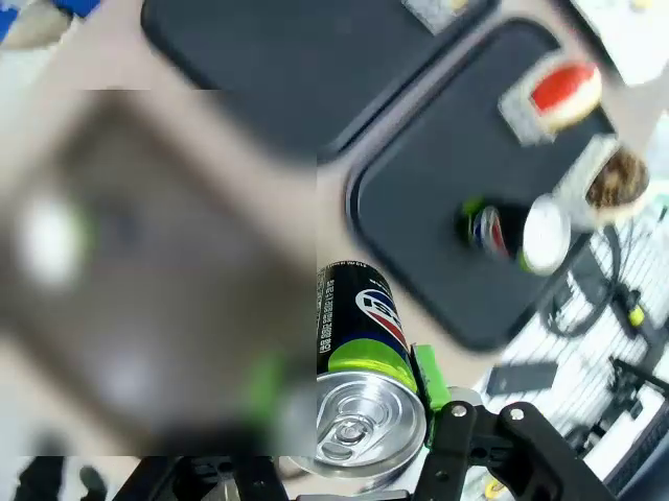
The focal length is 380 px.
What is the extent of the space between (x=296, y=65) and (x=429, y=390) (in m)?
0.31

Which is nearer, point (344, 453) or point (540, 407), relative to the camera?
point (344, 453)

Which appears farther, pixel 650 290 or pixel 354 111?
pixel 650 290

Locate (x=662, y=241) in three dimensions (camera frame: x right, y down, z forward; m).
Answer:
(0.732, -0.031, 0.616)

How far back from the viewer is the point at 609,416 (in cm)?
66.1

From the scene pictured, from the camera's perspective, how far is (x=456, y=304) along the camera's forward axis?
386 millimetres

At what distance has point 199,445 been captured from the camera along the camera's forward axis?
8.9 cm

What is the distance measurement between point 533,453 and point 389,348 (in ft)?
0.20

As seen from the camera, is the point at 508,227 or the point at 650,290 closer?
the point at 508,227

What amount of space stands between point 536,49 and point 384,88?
0.668ft

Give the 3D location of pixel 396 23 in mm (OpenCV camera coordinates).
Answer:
(62, -230, 324)

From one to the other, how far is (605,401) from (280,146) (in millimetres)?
876

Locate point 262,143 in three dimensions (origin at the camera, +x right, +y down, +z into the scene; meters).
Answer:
(-0.064, -0.101, 0.328)

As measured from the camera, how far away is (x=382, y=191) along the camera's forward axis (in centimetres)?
35.3

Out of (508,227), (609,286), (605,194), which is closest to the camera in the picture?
(508,227)

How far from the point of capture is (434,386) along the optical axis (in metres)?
0.12

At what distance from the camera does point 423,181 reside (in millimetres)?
357

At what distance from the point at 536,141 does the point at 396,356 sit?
361 millimetres

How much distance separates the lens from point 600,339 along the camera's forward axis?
635 millimetres

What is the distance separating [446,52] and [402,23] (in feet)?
0.18

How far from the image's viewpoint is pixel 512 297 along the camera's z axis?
39.8cm

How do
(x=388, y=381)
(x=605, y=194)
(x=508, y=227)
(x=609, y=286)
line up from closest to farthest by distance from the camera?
(x=388, y=381), (x=508, y=227), (x=605, y=194), (x=609, y=286)

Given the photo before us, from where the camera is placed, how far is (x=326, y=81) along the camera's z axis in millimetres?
326
